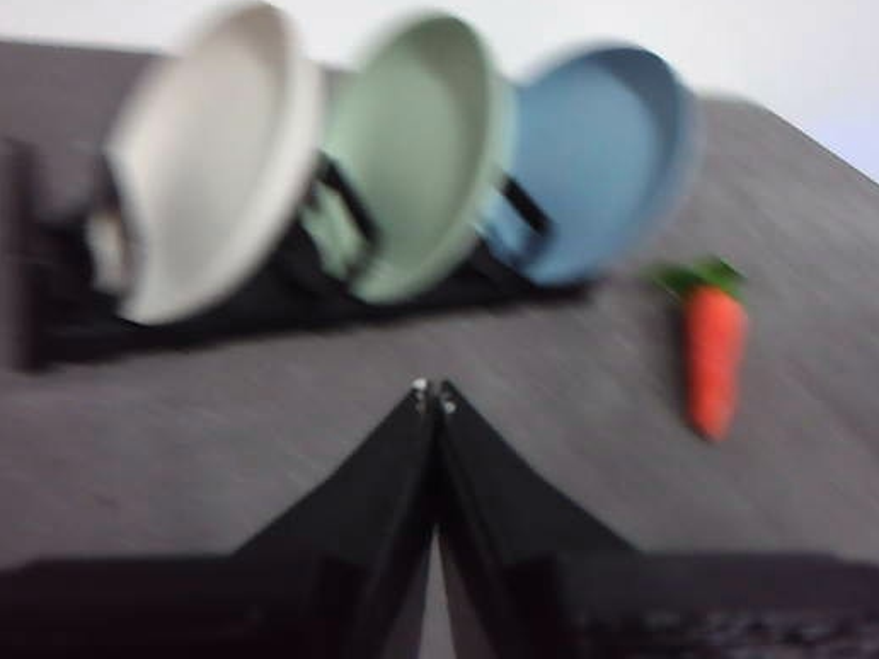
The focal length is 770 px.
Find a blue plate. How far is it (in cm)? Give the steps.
Location: (603, 131)
Edges: (565, 283), (626, 47)
Span in pixels = √((626 - 565)² + (283 - 47)²) = 244 px
Real span ≈ 19.3 cm
Depth = focal length × real span / span in pixels = 770 × 19.3 / 244 = 60.9 cm
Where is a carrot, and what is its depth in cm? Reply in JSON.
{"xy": [706, 285], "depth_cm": 63.0}
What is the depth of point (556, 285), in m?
0.59
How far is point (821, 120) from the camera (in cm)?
126.7
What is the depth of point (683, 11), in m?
1.04
